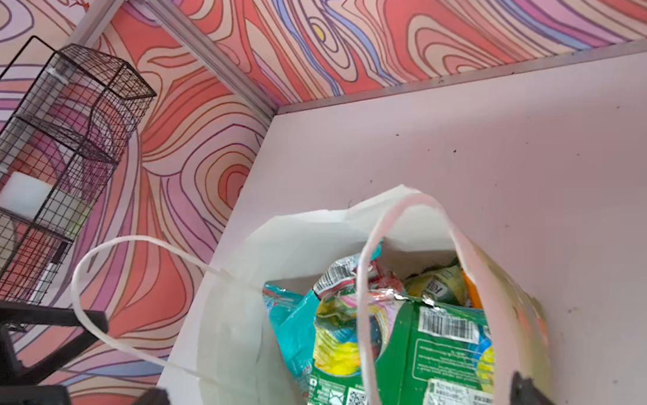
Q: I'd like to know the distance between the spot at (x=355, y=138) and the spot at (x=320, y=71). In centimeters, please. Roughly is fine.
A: Roughly 17 cm.
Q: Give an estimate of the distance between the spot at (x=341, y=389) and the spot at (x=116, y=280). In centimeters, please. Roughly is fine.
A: Roughly 63 cm.
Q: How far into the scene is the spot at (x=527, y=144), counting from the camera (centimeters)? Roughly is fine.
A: Roughly 50 cm.
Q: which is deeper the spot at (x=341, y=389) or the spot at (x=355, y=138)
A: The spot at (x=355, y=138).
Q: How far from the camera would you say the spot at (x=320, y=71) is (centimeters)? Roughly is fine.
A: Roughly 79 cm.
